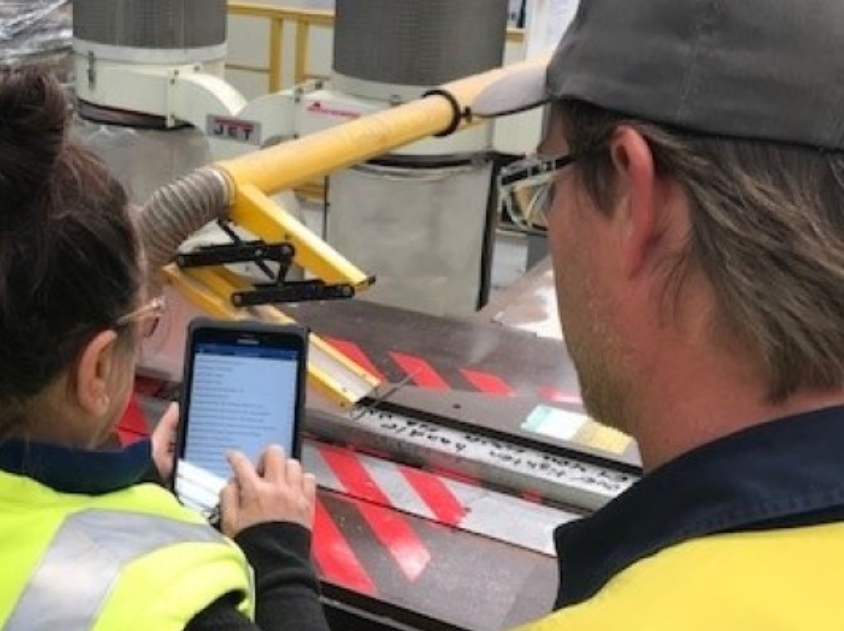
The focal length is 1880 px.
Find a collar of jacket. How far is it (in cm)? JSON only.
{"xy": [43, 459], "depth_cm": 132.4}
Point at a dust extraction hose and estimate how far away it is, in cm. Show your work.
Pixel: (181, 212)
Opposite edges: (144, 249), (224, 173)
Size in the image = √((224 - 144)² + (249 - 173)²) = 110 px
Actual size ≈ 11.2 cm
Depth = focal length × actual size / size in the image = 1880 × 11.2 / 110 = 191.4 cm
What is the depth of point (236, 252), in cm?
199.2
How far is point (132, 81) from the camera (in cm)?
257.5
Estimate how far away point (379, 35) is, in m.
2.488
